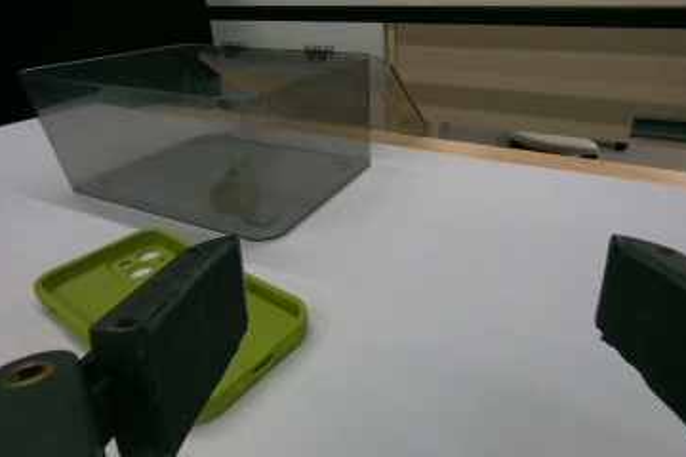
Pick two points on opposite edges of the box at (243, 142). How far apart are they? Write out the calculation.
True size ~ 25.6 cm
Endpoints: (46, 135), (368, 147)
Size in pixels = sqrt((368 - 46)**2 + (147 - 135)**2) = 322 px
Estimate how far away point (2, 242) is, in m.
0.288
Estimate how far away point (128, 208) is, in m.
0.327
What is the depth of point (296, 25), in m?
1.517
